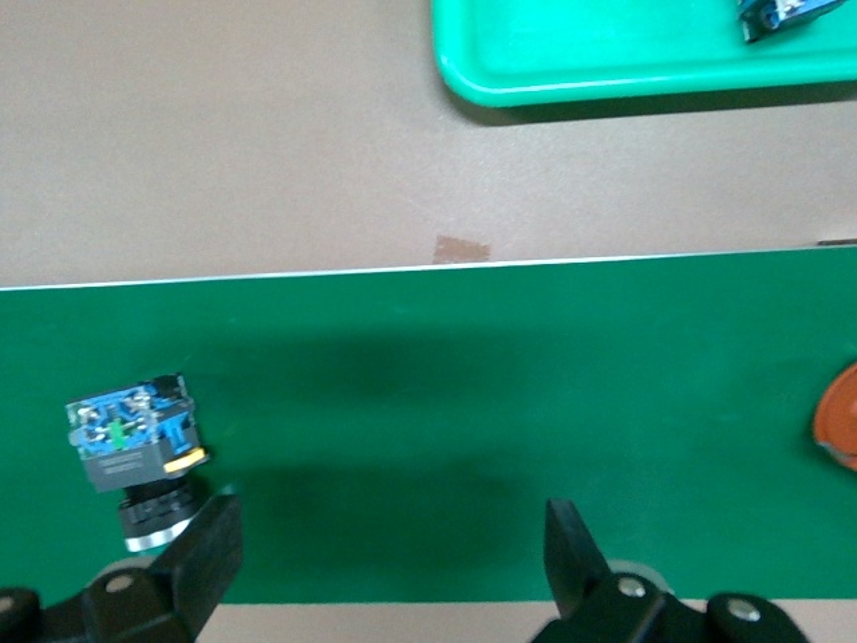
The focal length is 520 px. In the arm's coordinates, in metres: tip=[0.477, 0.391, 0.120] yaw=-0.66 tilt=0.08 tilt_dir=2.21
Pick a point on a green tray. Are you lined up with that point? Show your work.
Green tray: at (506, 52)
Going straight down, the gripper lands at: (415, 450)
Error right in the picture ≈ 0.043 m
Error up in the picture ≈ 0.188 m
Picture right, in the arm's axes = (cos(yaw), sin(yaw)) = (cos(-0.66), sin(-0.66)) = (0.790, -0.613)
Picture up, in the arm's axes = (-sin(yaw), cos(yaw)) = (0.613, 0.790)
Move = error right · picture right + error up · picture up = 0.043 · (0.790, -0.613) + 0.188 · (0.613, 0.790) = (0.149, 0.122) m
Goal = tip + move = (0.477, 0.391) + (0.149, 0.122) = (0.626, 0.513) m
Distance to move = √(0.149² + 0.122²) = 0.193 m
Lined up (within 0.02 m)? 0.193 ≥ 0.02, so no
